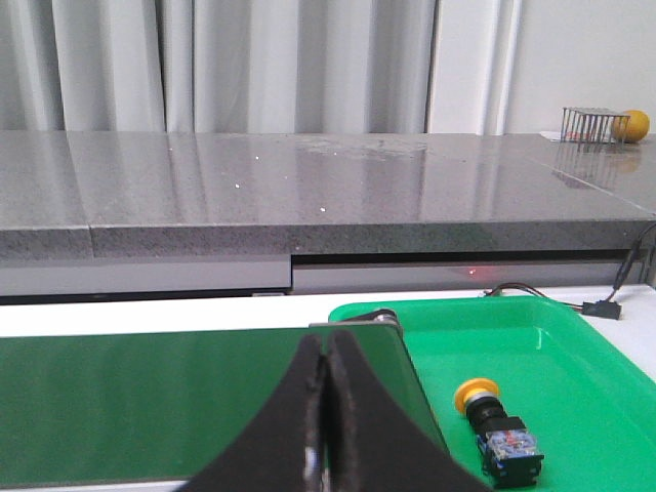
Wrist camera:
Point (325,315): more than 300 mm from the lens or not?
yes
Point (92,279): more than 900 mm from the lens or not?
no
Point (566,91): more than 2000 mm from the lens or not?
no
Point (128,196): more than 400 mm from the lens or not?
yes
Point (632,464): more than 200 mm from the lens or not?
yes
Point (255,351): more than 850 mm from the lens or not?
no
